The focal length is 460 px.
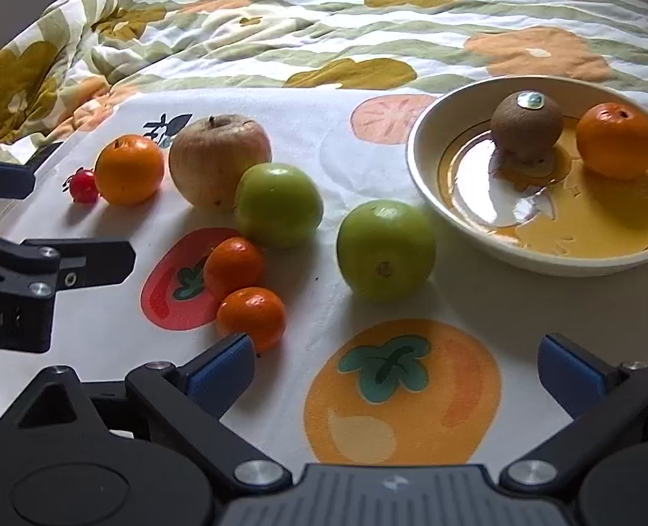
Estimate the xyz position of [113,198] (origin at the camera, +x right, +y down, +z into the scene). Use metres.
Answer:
(-0.167, -0.047, 0.339)

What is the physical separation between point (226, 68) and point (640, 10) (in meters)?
1.025

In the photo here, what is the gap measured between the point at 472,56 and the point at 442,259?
66.4 centimetres

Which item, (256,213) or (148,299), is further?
(148,299)

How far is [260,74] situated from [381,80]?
27.7 centimetres

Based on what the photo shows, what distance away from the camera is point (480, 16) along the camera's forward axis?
89.3 centimetres

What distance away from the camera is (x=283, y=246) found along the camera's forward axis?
0.905 ft

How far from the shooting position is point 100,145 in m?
0.439

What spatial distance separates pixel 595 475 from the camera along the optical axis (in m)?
0.051

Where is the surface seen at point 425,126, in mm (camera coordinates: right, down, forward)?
(67, -92, 300)

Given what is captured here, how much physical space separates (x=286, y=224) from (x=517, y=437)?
166 millimetres

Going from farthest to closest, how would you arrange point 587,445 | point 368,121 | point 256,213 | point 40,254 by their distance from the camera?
point 368,121, point 256,213, point 40,254, point 587,445

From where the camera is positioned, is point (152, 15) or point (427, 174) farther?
point (152, 15)

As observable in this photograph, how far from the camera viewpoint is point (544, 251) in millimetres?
244

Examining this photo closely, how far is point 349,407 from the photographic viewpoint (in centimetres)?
21.6

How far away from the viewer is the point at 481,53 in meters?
0.771

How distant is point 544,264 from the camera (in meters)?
0.208

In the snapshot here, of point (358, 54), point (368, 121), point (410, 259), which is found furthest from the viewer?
point (358, 54)

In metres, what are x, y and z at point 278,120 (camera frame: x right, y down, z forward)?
(-0.043, -0.126, 0.399)

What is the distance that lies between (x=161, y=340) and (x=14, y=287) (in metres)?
0.160

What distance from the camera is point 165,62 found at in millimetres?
1044

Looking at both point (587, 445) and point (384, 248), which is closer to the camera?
point (587, 445)

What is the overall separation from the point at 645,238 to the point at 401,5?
3.230ft
